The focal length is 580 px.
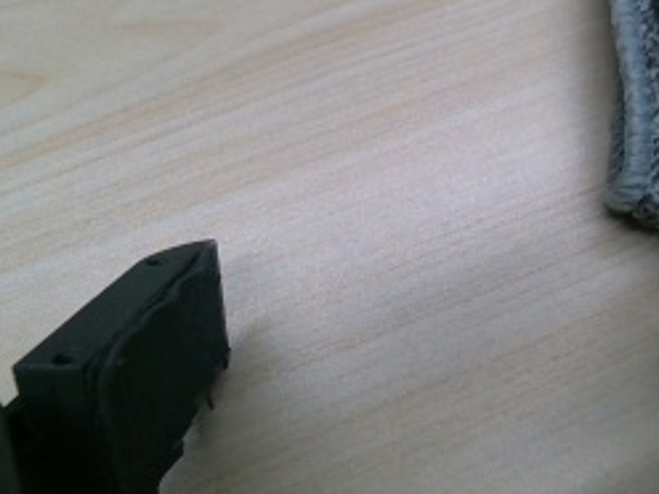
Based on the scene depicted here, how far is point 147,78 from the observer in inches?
5.59

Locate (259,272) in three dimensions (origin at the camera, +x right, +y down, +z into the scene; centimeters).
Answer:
(-1.3, 0.5, 11.5)

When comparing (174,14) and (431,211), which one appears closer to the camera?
(431,211)

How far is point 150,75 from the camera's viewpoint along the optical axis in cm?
14.3

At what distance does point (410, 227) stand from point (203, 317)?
4.7 centimetres

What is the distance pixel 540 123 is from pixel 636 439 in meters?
0.068

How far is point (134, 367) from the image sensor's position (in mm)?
71

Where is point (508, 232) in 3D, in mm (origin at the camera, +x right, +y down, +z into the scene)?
(36, -3, 112)

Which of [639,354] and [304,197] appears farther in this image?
[304,197]

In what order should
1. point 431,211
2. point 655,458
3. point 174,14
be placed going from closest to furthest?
point 655,458, point 431,211, point 174,14

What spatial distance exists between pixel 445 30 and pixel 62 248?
0.322ft

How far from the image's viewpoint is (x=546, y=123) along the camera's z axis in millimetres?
122

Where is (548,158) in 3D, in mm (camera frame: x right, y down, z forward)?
(47, -19, 118)

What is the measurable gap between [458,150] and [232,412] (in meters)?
0.069

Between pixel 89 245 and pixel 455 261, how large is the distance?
0.073 m

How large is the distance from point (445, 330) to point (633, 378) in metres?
0.035

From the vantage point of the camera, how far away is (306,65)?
13.8 centimetres

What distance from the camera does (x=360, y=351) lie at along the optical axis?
0.106 m

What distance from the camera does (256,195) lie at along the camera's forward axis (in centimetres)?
12.3

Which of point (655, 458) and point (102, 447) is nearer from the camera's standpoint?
point (102, 447)

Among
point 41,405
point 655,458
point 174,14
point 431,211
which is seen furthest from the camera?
point 174,14

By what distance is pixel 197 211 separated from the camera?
12.3cm

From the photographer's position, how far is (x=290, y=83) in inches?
5.35
